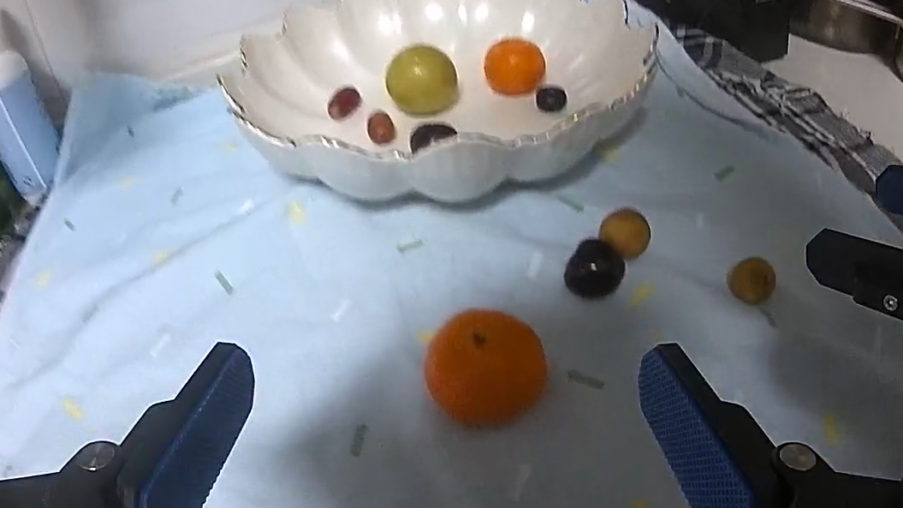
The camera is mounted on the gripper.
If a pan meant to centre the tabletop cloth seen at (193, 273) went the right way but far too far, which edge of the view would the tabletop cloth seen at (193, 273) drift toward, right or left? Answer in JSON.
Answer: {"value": "right"}
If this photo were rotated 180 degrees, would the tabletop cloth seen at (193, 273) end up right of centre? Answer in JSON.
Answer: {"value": "yes"}
